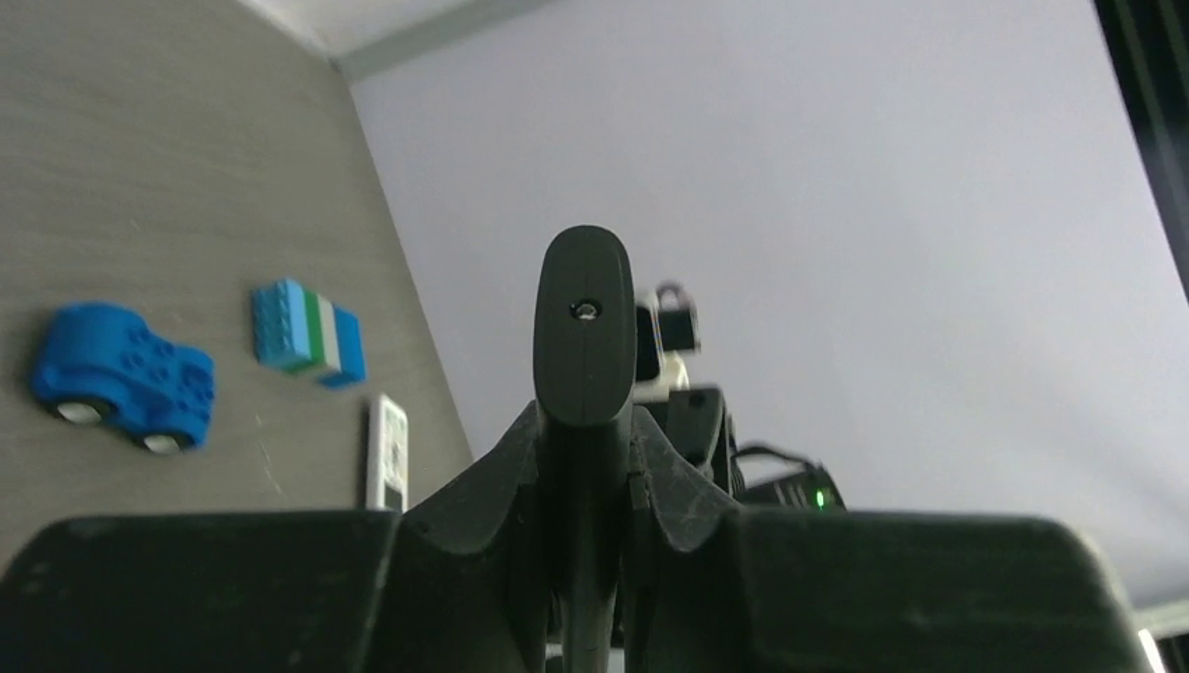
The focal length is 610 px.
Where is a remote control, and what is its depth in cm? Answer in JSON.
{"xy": [390, 490], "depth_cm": 55.0}
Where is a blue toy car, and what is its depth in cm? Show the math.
Position in the image: (117, 377)
Edges: (112, 423), (147, 327)
Span in the image = sqrt((147 - 112)^2 + (423 - 327)^2) = 102 px
True span ≈ 5.3 cm
Distance = focal length * true span / span in the image = 610 * 5.3 / 102 = 31.7 cm
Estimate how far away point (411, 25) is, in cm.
80.6
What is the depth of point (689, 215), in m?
0.796
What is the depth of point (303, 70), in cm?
69.9
